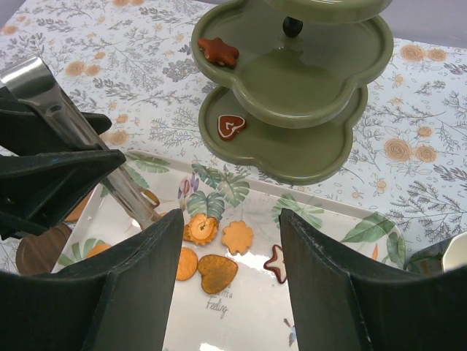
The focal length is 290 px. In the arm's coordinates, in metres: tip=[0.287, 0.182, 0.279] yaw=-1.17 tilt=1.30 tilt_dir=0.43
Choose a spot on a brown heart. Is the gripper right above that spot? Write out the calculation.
Brown heart: at (217, 270)
Spot straight below the gripper: (254, 272)
Error right in the image ≈ -0.047 m
Error up in the image ≈ 0.002 m
Image right, in the arm's axes = (cos(yaw), sin(yaw)) = (cos(-1.17), sin(-1.17)) = (0.390, -0.921)
Image up, in the arm's axes = (-sin(yaw), cos(yaw)) = (0.921, 0.390)
Move = error right · image right + error up · image up = -0.047 · (0.390, -0.921) + 0.002 · (0.921, 0.390) = (-0.016, 0.044) m
New position = tip + move = (0.287, 0.182) + (-0.016, 0.044) = (0.271, 0.226) m
Length of the move = √((-0.016)² + 0.044²) = 0.047 m
Lined up (within 0.02 m)? 0.047 ≥ 0.02, so no
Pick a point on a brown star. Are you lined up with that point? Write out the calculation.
Brown star: at (221, 54)
Spot straight below the gripper: (254, 272)
Error right in the image ≈ -0.025 m
Error up in the image ≈ 0.221 m
Image right, in the arm's axes = (cos(yaw), sin(yaw)) = (cos(-1.17), sin(-1.17)) = (0.390, -0.921)
Image up, in the arm's axes = (-sin(yaw), cos(yaw)) = (0.921, 0.390)
Move = error right · image right + error up · image up = -0.025 · (0.390, -0.921) + 0.221 · (0.921, 0.390) = (0.194, 0.109) m
New position = tip + move = (0.287, 0.182) + (0.194, 0.109) = (0.481, 0.291) m
Length of the move = √(0.194² + 0.109²) = 0.223 m
Lined up (within 0.02 m)? 0.223 ≥ 0.02, so no
